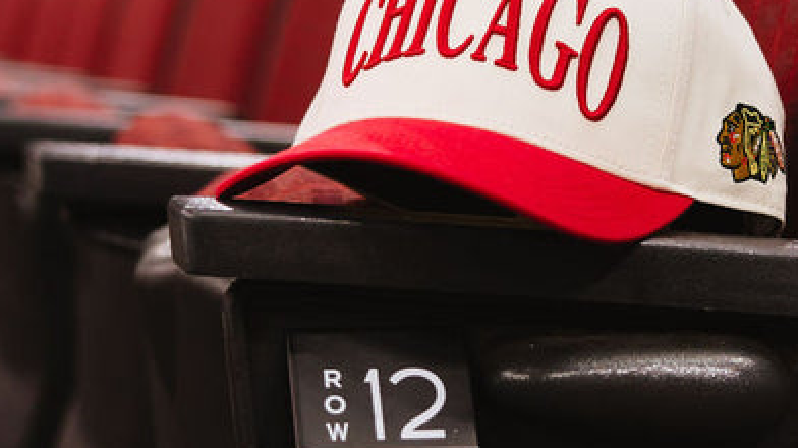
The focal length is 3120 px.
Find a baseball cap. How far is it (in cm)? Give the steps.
Position in the image: (548, 82)
Opposite edges: (328, 56), (780, 113)
Size in pixels = √((780 − 328)² + (113 − 56)²) = 456 px
True size ≈ 18.0 cm
Distance from the camera = focal length × true size / size in pixels = 3120 × 18.0 / 456 = 123.2 cm
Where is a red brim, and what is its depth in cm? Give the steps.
Position in the image: (481, 172)
Opposite edges: (216, 180), (687, 206)
Size in pixels = √((687 − 216)² + (206 − 180)²) = 472 px
True size ≈ 18.2 cm
Distance from the camera = focal length × true size / size in pixels = 3120 × 18.2 / 472 = 120.3 cm
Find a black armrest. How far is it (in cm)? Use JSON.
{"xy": [540, 261], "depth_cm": 122.4}
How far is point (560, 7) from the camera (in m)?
1.229
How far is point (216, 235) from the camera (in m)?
1.188
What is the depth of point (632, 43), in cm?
122.5
